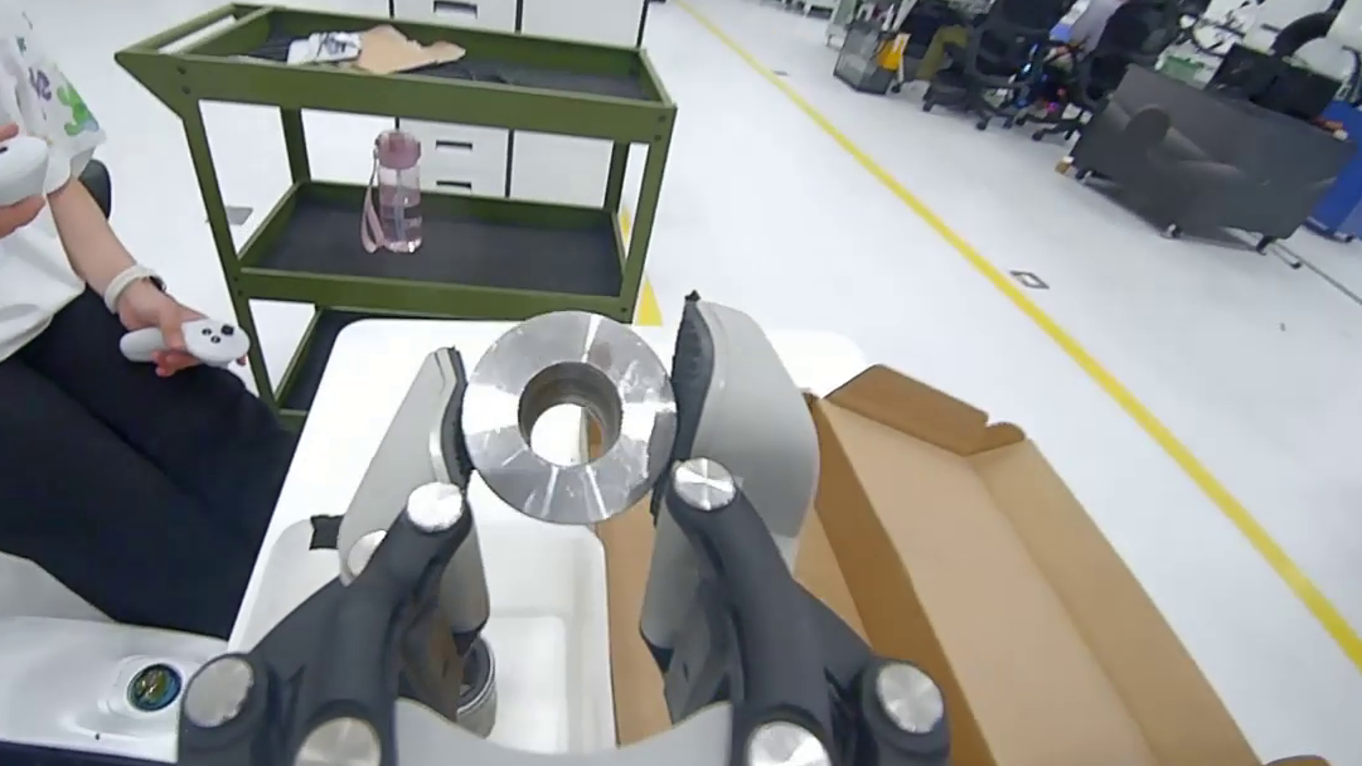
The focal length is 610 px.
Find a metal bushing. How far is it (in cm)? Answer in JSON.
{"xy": [586, 360], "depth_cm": 11.6}
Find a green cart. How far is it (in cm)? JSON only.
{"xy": [495, 258], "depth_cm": 112.6}
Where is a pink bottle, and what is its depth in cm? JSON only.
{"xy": [389, 222], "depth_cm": 108.9}
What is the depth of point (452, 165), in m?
1.919
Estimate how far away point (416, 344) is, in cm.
64.9
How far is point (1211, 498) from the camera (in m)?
1.330
